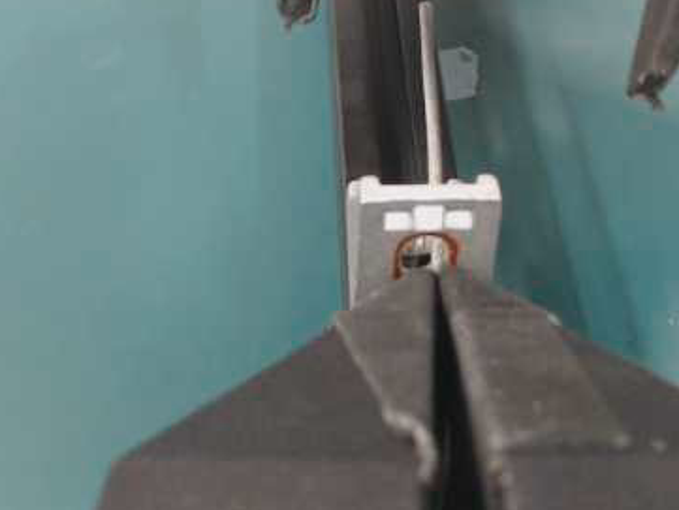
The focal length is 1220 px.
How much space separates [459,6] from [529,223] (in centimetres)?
7.5

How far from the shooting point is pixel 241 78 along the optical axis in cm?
27.6

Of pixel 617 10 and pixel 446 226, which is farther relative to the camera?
pixel 617 10

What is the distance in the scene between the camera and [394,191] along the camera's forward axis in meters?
0.161

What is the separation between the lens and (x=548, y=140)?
26.6 centimetres

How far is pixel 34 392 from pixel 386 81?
0.082 metres

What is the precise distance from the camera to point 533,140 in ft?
0.874

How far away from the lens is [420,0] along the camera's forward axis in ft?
0.766

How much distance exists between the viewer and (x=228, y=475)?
82mm

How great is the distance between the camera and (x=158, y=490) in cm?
8.1

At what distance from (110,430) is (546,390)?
12.7 centimetres

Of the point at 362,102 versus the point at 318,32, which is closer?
the point at 362,102

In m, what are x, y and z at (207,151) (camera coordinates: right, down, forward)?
(-0.028, -0.022, 0.259)

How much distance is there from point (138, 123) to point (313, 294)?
61mm

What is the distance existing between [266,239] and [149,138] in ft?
0.126

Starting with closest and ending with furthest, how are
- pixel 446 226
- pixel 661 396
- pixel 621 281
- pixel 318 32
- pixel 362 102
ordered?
1. pixel 661 396
2. pixel 446 226
3. pixel 362 102
4. pixel 621 281
5. pixel 318 32

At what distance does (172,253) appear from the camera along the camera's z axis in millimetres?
239

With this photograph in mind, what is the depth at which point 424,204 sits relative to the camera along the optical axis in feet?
0.528

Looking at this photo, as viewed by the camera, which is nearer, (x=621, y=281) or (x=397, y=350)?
(x=397, y=350)

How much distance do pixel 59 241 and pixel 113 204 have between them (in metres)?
0.014

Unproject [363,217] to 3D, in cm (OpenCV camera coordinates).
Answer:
(0.3, -0.5, 16.3)

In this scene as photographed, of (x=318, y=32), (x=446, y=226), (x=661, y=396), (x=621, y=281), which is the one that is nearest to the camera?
(x=661, y=396)

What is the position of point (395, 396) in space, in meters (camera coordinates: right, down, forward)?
(0.005, 0.011, 0.098)
